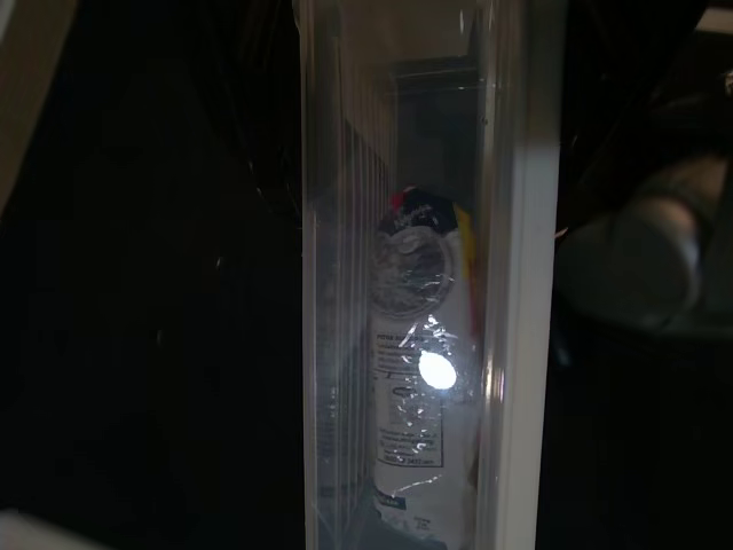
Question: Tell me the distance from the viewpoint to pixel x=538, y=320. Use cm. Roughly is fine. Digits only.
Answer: 10

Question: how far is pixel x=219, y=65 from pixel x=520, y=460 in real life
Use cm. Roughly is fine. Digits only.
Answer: 11

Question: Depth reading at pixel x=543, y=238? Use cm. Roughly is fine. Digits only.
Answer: 9

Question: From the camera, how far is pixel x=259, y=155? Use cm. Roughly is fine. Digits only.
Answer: 8

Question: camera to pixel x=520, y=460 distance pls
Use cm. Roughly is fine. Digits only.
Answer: 11

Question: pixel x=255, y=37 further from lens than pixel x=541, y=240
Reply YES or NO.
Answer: NO

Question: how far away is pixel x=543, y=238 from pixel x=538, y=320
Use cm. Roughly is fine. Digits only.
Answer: 2

